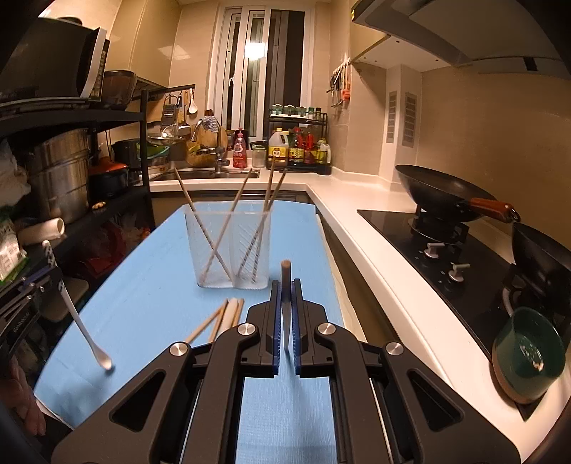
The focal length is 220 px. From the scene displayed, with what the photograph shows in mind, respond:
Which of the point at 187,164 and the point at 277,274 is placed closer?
the point at 277,274

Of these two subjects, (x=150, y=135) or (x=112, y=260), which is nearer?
(x=112, y=260)

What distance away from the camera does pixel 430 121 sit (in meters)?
0.81

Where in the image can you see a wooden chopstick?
[286, 286]

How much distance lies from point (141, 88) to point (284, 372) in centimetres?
174.0

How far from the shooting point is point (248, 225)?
0.36 meters

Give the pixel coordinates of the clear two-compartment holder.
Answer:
[228, 246]

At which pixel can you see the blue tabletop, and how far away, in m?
(150,303), 0.335 m

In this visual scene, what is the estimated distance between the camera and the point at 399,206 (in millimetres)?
814

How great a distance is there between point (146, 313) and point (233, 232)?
0.714ft

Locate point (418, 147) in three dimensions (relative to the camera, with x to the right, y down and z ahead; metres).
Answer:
(0.712, -0.461, 0.955)

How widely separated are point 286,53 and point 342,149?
0.97 metres

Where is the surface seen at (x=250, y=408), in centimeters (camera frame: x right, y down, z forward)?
(-4.1, 20.5, 19.6)

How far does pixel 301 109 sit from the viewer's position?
1.30 meters

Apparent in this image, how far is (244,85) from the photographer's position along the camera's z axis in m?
1.38

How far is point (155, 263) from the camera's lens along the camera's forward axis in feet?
1.48

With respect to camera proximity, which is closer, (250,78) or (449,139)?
(449,139)

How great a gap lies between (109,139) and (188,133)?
0.60m

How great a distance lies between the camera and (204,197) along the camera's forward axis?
1.03m

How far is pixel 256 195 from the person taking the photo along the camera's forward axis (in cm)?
103.9
